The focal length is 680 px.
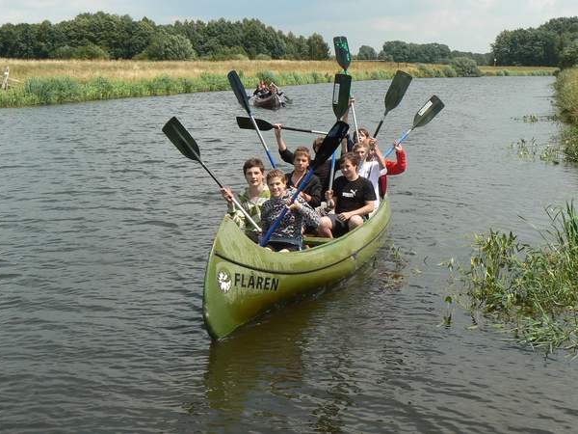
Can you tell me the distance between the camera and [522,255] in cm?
901

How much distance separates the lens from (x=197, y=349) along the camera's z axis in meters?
6.40

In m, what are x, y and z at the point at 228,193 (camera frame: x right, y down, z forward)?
(-0.65, -0.26, 7.35)

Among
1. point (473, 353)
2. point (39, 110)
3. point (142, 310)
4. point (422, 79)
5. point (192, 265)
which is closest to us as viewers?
point (473, 353)

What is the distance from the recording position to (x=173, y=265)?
359 inches

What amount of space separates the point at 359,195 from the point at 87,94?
29.0 meters

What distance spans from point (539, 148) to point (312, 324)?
1427cm

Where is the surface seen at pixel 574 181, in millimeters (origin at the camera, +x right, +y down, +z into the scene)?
(6161, -759, 14327)

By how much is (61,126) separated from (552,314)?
20998mm

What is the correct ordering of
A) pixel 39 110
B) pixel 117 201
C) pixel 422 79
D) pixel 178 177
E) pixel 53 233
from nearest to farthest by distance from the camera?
pixel 53 233 → pixel 117 201 → pixel 178 177 → pixel 39 110 → pixel 422 79

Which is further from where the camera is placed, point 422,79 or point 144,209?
point 422,79

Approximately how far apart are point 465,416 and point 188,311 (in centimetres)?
339

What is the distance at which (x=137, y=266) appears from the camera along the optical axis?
29.8 feet

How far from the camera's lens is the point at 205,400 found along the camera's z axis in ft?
17.9

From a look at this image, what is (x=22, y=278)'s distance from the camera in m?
8.61

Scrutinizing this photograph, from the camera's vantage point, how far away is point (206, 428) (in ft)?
16.5

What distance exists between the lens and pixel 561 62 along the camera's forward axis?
2336 inches

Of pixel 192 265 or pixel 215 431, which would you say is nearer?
pixel 215 431

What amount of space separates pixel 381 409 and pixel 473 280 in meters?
2.98

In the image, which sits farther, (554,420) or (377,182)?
(377,182)

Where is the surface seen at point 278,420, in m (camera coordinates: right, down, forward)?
(-0.08, 1.55, 5.14)

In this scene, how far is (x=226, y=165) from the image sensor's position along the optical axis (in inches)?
687

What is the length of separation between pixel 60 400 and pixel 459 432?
315 cm
